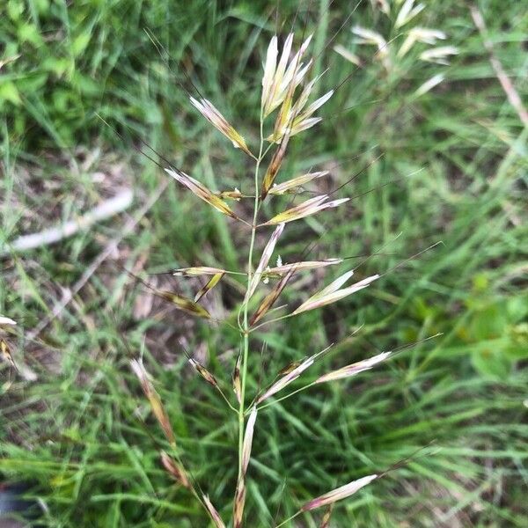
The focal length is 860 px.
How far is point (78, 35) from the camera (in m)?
0.248
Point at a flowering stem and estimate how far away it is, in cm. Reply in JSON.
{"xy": [246, 306], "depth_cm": 16.0}
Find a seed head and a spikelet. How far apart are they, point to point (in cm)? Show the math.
Seed head: pixel (354, 368), depth ≈ 16.6 cm
Spikelet: pixel (305, 209), depth ≈ 16.8 cm
Offset in the image plane ≈ 3.2 cm
Depth offset = 16.8 − 16.6 = 0.2 cm
Distance = √(offset in the image plane² + depth offset²) = √(3.2² + 0.2²) = 3.2 cm
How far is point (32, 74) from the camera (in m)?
0.246
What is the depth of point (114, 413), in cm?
25.1
